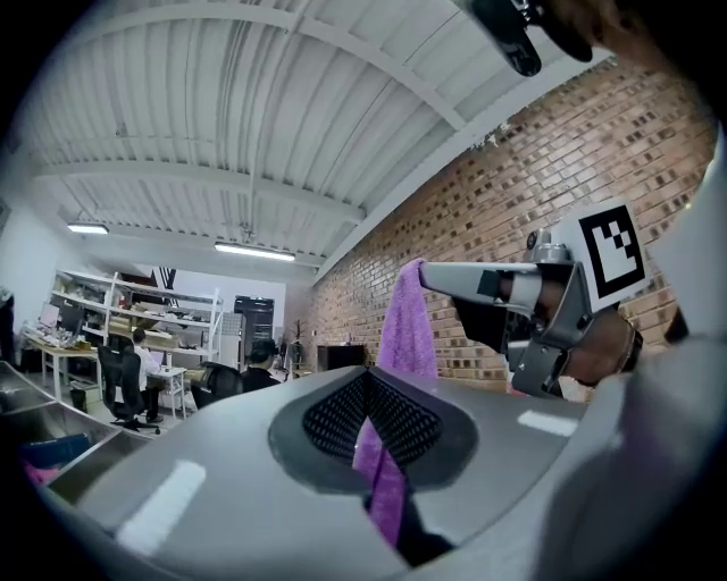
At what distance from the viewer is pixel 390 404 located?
0.256 ft

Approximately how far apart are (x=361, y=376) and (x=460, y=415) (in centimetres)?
5.9

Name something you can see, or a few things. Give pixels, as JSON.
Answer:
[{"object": "cloth", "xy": [408, 322]}]

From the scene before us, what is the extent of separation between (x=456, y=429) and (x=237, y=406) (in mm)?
83

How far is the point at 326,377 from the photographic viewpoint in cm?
8.6

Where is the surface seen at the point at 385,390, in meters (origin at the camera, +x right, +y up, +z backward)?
(0.010, -0.060, -0.083)

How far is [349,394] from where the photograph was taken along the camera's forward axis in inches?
3.25

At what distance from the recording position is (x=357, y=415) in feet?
0.287

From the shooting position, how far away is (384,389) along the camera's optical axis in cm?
8.3

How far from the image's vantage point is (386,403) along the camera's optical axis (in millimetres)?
80

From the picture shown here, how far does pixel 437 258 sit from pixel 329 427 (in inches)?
67.88

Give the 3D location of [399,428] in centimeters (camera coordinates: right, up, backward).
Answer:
(1.6, -7.6, -7.1)

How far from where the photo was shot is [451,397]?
62 millimetres

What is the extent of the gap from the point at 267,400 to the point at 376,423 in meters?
0.068

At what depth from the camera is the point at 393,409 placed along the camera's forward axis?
0.075 meters
